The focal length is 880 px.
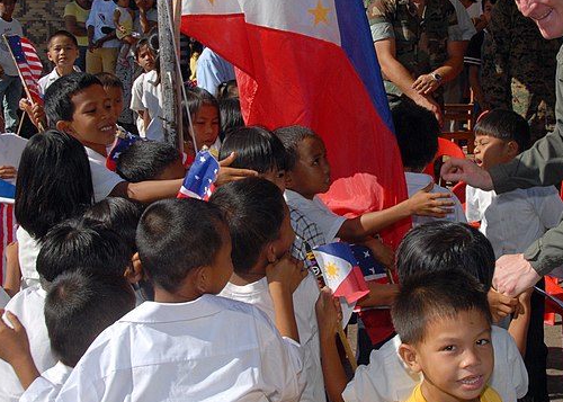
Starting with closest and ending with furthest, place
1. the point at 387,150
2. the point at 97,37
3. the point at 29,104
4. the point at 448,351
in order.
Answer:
the point at 448,351, the point at 387,150, the point at 29,104, the point at 97,37

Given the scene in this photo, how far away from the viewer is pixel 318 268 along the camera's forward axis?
3047 mm

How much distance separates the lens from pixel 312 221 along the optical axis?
3.41m

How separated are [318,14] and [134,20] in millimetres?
8232

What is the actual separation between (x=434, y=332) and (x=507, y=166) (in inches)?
48.9

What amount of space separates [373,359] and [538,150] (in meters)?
1.22

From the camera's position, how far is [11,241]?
3940 millimetres

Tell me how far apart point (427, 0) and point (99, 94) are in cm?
246

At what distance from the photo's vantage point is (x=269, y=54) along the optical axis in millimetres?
4288

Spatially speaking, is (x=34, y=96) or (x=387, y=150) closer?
(x=387, y=150)

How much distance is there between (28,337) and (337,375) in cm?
93

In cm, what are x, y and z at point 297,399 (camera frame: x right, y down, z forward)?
(5, 55, 244)

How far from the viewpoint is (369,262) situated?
3646 millimetres

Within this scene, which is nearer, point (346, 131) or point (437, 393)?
point (437, 393)

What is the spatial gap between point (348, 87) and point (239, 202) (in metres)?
1.72

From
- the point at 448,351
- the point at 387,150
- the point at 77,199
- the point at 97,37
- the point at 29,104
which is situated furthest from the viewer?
the point at 97,37

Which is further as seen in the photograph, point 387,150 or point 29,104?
point 29,104

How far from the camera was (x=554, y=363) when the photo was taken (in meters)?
4.77

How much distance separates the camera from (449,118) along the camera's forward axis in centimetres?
784

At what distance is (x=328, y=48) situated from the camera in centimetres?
428

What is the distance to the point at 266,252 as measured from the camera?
270 centimetres

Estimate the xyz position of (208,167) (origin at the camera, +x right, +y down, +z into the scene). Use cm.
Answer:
(-25, -12, 305)

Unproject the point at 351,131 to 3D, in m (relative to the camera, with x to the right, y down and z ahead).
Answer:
(0.34, -0.34, 4.27)
